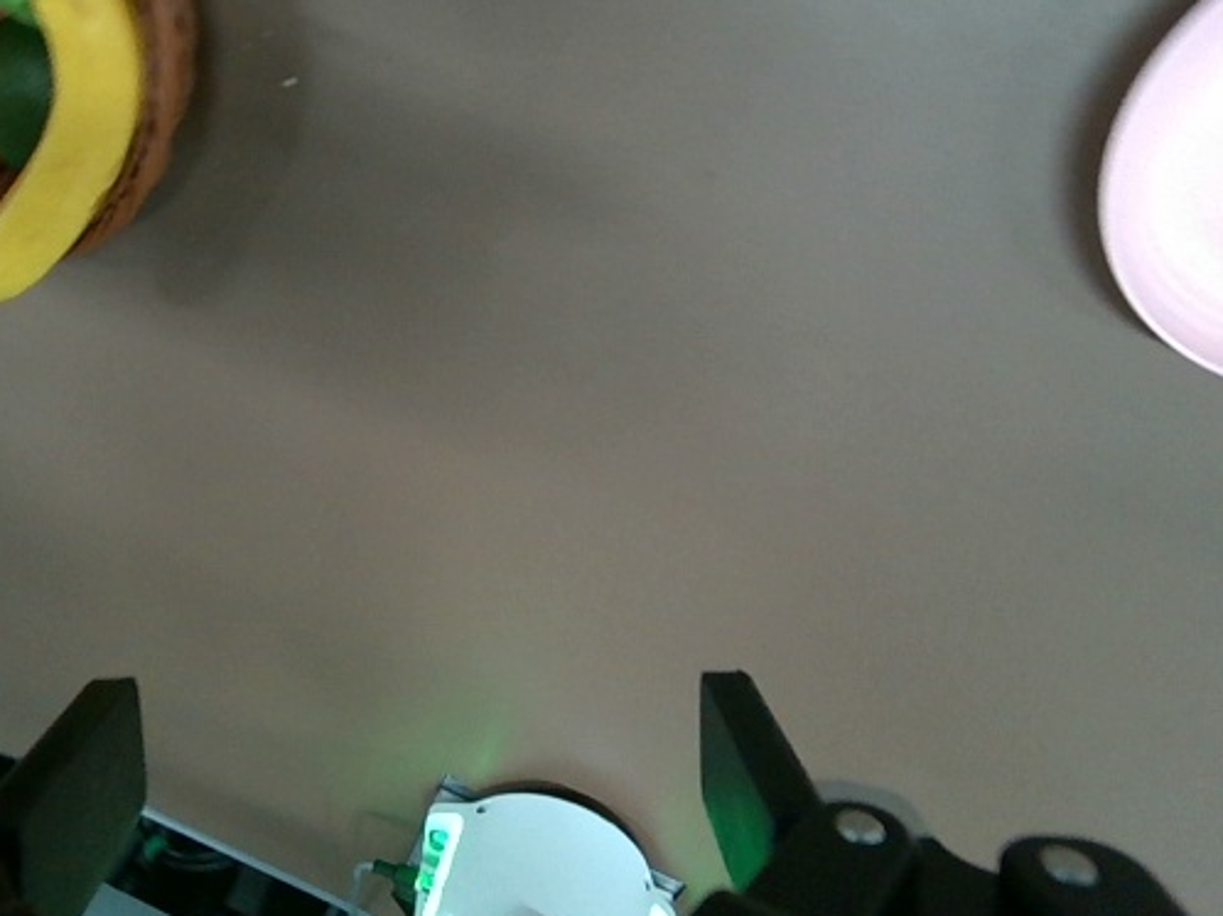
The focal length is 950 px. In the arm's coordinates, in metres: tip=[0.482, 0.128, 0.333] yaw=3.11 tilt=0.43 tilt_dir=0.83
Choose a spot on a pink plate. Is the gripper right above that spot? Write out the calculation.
Pink plate: at (1184, 151)
Spot straight below the gripper: (655, 183)
Offset right in the picture ≈ 0.211 m
Offset up in the picture ≈ 0.032 m
Picture right, in the arm's axes = (cos(yaw), sin(yaw)) = (cos(3.11), sin(3.11)) = (-1.000, 0.032)
Picture up, in the arm's axes = (-sin(yaw), cos(yaw)) = (-0.032, -1.000)
Move = offset right · picture right + offset up · picture up = 0.211 · (-1.000, 0.032) + 0.032 · (-0.032, -1.000) = (-0.212, -0.025) m
Target = tip + move = (0.482, 0.128) + (-0.212, -0.025) = (0.270, 0.103) m
Distance to move = √((-0.212)² + (-0.025)²) = 0.213 m
Lined up (within 0.02 m)? 0.213 ≥ 0.02, so no
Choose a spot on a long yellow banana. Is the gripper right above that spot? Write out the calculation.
Long yellow banana: at (82, 8)
Spot straight below the gripper: (655, 183)
Offset right in the picture ≈ -0.227 m
Offset up in the picture ≈ 0.085 m
Picture right, in the arm's axes = (cos(yaw), sin(yaw)) = (cos(3.11), sin(3.11)) = (-1.000, 0.032)
Picture up, in the arm's axes = (-sin(yaw), cos(yaw)) = (-0.032, -1.000)
Move = offset right · picture right + offset up · picture up = -0.227 · (-1.000, 0.032) + 0.085 · (-0.032, -1.000) = (0.224, -0.092) m
Target = tip + move = (0.482, 0.128) + (0.224, -0.092) = (0.706, 0.036) m
Distance to move = √(0.224² + (-0.092)²) = 0.242 m
Lined up (within 0.02 m)? 0.242 ≥ 0.02, so no
